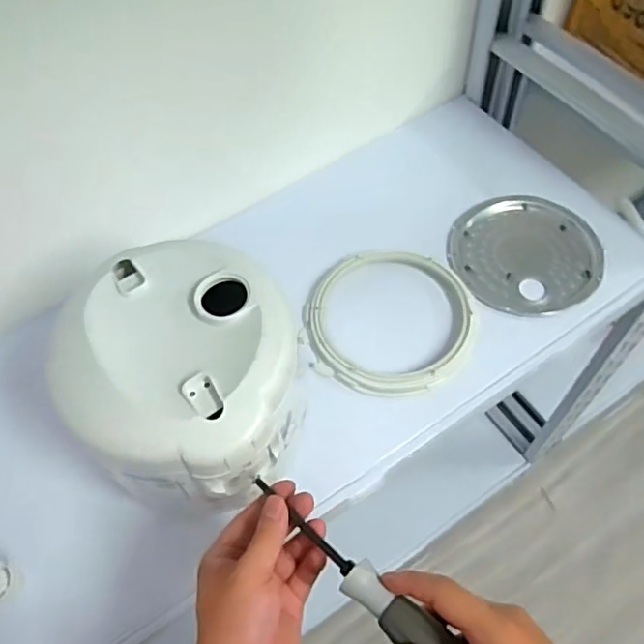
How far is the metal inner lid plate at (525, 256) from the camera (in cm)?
74.9
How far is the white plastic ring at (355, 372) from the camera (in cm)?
70.2
